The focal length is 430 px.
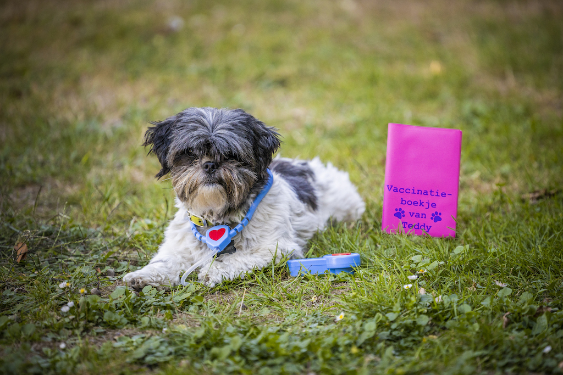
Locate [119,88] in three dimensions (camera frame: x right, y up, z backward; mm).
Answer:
(-2999, 1837, -8023)

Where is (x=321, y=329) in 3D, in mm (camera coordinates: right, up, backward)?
(250, -878, -2691)

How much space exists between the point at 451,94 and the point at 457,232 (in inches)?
176

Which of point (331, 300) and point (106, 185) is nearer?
point (331, 300)

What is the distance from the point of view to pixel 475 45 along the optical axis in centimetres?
933

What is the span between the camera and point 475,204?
458 cm

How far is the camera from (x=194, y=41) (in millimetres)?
9727

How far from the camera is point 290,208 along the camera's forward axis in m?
3.74

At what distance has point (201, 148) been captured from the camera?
3.21 metres

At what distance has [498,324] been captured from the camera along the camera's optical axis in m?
2.52

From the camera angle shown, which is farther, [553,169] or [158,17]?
[158,17]

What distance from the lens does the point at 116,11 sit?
10.8m

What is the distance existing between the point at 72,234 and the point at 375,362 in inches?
116

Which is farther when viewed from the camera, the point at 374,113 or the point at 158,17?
the point at 158,17

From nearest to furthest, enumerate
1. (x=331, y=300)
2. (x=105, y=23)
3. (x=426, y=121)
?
1. (x=331, y=300)
2. (x=426, y=121)
3. (x=105, y=23)

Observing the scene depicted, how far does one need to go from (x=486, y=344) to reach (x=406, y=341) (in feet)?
1.42

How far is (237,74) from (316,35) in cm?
271

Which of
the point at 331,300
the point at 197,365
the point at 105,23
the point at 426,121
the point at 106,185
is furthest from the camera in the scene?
the point at 105,23

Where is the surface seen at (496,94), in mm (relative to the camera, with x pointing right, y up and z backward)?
(3764, 1639, -7621)

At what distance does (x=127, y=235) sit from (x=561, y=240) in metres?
3.74

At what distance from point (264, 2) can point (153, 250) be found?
9509 millimetres

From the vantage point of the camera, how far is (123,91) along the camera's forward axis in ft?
25.7

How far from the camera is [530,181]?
16.2 feet
